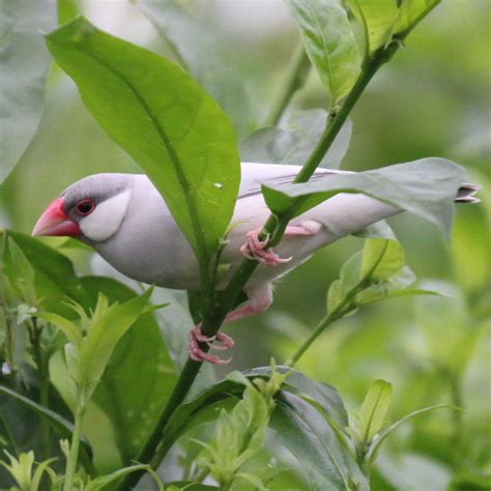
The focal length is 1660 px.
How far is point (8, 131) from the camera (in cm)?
44.8
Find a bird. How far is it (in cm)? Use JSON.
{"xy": [169, 253], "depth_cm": 50.4}
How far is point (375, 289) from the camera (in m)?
0.501
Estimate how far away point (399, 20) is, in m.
0.404
